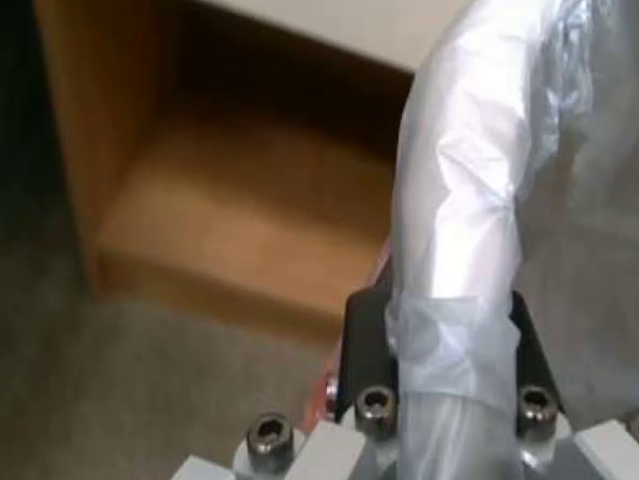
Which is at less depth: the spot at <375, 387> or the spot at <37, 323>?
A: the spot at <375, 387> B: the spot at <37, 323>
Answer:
A: the spot at <375, 387>
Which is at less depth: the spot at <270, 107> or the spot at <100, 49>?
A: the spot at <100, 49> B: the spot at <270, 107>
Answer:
A: the spot at <100, 49>
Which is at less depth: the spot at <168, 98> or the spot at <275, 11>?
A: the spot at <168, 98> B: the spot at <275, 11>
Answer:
B: the spot at <275, 11>
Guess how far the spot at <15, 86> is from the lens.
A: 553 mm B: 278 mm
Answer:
A: 553 mm
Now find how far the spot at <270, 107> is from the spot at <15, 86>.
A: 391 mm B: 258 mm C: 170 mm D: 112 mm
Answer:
B: 258 mm
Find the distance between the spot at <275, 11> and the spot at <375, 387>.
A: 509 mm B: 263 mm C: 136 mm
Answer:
B: 263 mm
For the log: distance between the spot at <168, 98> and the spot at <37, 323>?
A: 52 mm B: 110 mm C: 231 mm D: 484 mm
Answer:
C: 231 mm
